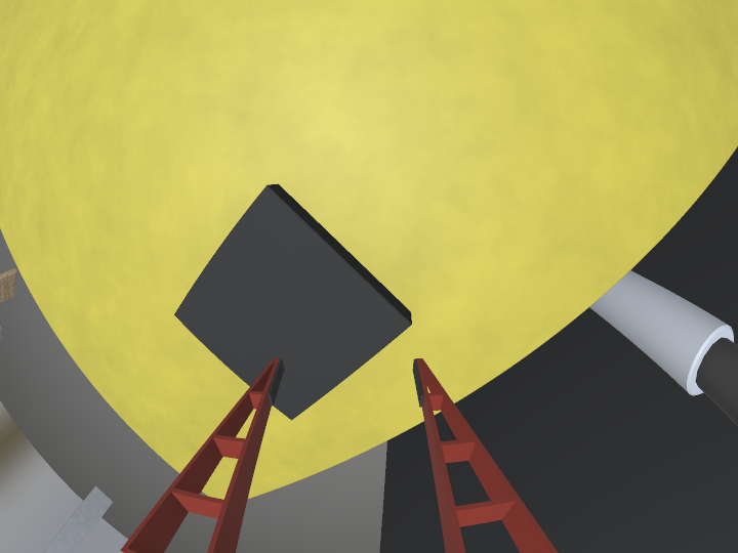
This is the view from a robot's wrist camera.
<question>Pick the farther one: the box at (290,303) or the spot at pixel (40,299).</question>
<answer>spot at pixel (40,299)</answer>
<question>What is the distance between the camera and the spot at pixel (476,284) (centimeters)?</question>
<answer>22.0</answer>
<question>The spot at pixel (366,424) — depth (centimeters)?</question>
<answer>26.7</answer>
<question>How far back from the lens is the spot at pixel (508,312) (centimeters)?</question>
<answer>22.5</answer>
<question>Check which of the spot at pixel (513,433) and the spot at pixel (355,499) is farther from the camera.</question>
<answer>spot at pixel (355,499)</answer>
<question>What is the distance between the camera and the spot at pixel (331,165) (centimeters)?</question>
<answer>20.5</answer>
<question>Checking: how far is the box at (290,303) from the spot at pixel (366,424) (centimeters)?</question>
<answer>13.5</answer>
